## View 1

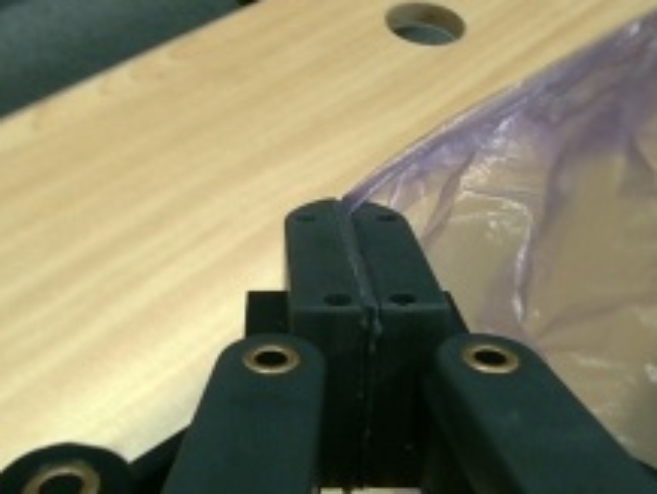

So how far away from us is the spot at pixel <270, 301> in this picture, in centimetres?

9.8

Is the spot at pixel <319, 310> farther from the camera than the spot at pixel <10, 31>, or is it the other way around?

spot at pixel <10, 31>

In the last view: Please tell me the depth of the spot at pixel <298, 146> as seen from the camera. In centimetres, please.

33.0

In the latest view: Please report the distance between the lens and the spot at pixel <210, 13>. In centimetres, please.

160.0

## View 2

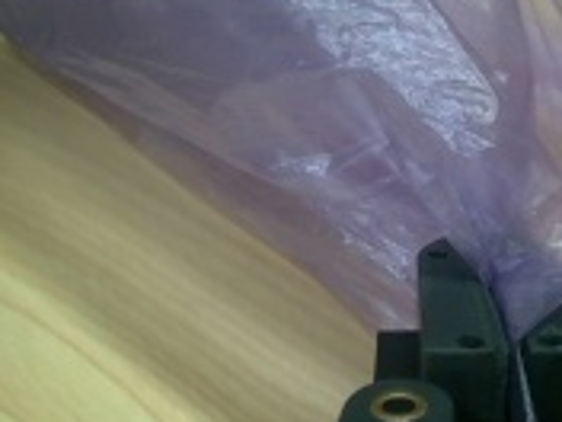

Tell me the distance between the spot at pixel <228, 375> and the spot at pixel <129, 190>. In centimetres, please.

5.3

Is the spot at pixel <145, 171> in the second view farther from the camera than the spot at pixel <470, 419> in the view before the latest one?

yes

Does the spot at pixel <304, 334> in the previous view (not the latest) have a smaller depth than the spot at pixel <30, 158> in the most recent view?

yes

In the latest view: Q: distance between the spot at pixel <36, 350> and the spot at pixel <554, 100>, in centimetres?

11.7

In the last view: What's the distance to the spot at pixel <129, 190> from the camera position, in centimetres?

16.2

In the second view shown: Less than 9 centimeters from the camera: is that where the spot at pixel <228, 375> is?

no

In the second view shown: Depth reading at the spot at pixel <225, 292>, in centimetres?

14.1

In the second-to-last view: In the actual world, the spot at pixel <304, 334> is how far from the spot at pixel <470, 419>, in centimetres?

2.5

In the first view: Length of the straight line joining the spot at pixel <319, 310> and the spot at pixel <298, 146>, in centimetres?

25.3

